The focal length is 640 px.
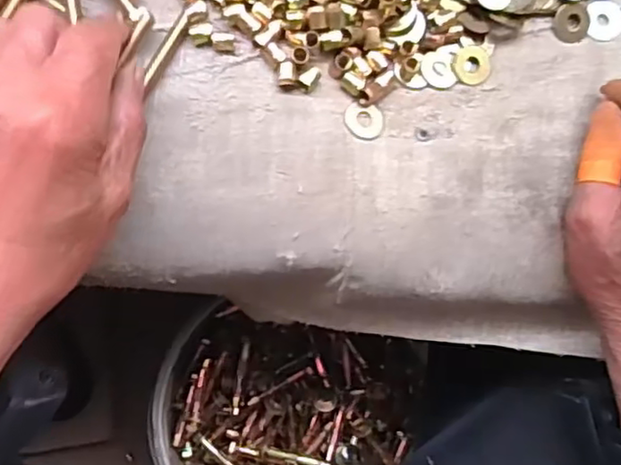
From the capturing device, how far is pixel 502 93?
1.130ft

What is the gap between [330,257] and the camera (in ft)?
1.078

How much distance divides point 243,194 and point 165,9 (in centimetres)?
10.7

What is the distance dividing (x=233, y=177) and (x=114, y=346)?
1.696ft

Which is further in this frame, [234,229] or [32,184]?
[234,229]

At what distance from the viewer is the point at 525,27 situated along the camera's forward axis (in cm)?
34.9

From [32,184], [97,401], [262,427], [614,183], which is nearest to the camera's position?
[32,184]

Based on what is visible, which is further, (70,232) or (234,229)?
(234,229)

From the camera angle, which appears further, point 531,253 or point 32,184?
point 531,253

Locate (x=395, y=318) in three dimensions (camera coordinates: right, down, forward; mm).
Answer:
(52, 53, 391)

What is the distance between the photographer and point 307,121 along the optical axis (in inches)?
12.92

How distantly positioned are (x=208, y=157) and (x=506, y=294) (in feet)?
0.585

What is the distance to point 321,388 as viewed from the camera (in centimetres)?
58.4

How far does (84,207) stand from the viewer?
0.237 meters

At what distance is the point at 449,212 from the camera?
32.9cm

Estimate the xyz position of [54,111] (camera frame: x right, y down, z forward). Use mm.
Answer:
(-87, -41, 217)

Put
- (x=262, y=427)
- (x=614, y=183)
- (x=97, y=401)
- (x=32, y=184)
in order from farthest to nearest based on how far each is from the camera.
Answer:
(x=97, y=401), (x=262, y=427), (x=614, y=183), (x=32, y=184)

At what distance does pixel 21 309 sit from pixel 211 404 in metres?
0.369

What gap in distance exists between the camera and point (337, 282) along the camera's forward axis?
0.341 meters

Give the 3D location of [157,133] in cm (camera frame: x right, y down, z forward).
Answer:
(-7.8, -5.0, 32.2)

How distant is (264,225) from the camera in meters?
0.322

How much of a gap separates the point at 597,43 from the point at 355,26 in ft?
0.444

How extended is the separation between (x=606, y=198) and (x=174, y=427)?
0.434 m
